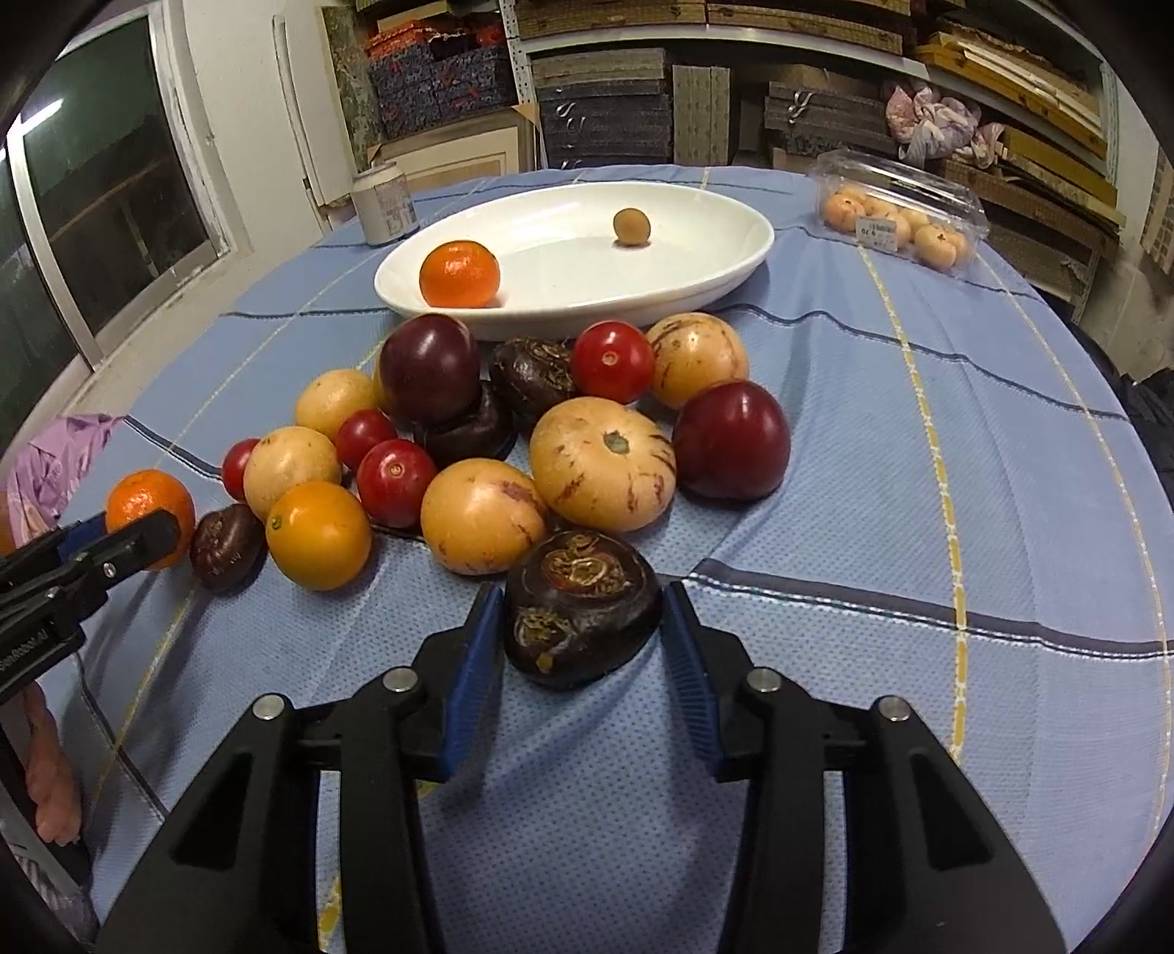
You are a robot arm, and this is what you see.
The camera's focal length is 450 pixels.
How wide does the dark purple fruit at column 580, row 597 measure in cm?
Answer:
4.5 cm.
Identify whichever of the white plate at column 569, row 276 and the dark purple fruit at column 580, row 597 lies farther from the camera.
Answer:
The white plate.
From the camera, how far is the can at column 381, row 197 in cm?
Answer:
37.4 cm.
